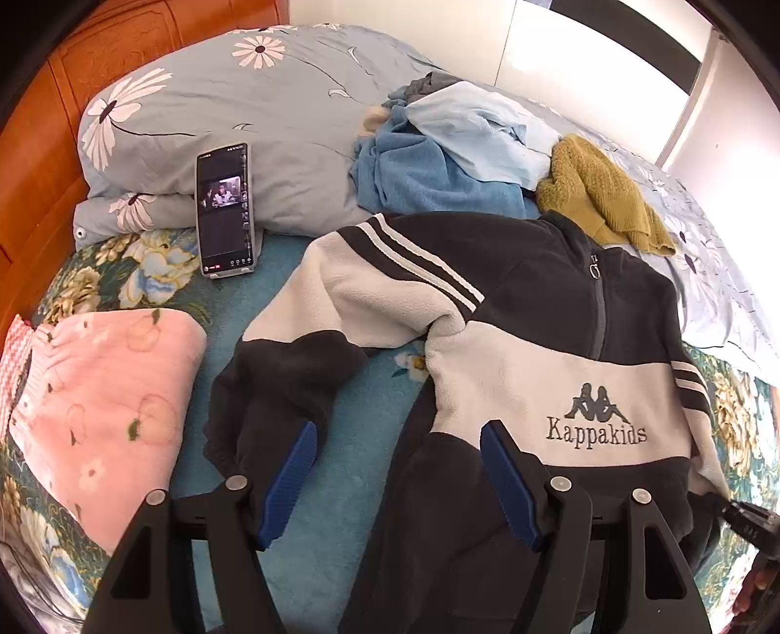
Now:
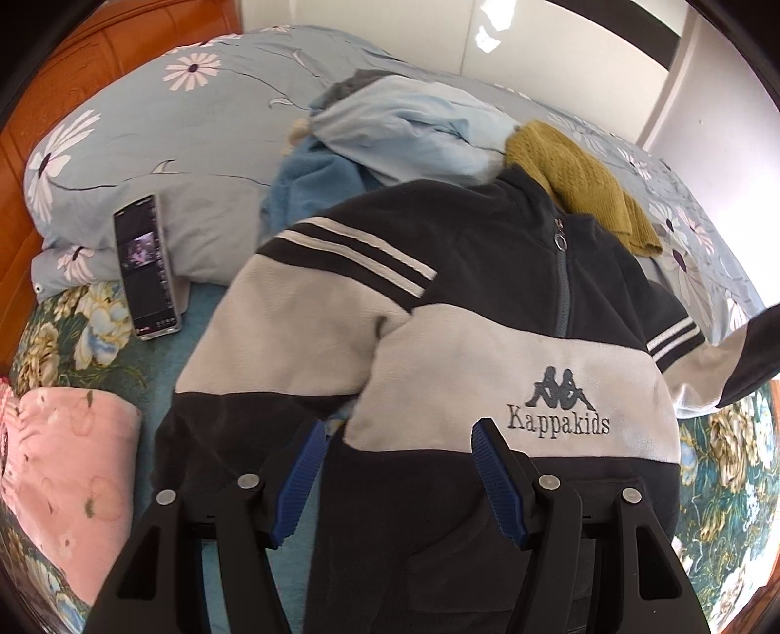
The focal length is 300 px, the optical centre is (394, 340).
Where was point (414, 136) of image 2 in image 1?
[489, 132]
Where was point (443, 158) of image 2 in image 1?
[507, 153]
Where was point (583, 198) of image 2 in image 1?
[611, 200]
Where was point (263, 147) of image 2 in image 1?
[332, 128]
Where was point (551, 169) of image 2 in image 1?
[586, 174]
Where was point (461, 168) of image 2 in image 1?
[520, 164]
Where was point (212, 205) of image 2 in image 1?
[300, 163]
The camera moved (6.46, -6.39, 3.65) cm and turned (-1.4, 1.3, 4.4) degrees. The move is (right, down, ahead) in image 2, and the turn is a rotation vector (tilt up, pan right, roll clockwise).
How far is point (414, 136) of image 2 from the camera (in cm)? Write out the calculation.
In image 1: (489, 132)
Lens distortion: too large to triangulate
Depth ≈ 22.5 cm
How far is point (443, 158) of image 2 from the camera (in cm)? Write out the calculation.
In image 1: (507, 153)
Lens distortion: too large to triangulate
Depth ≈ 25.1 cm
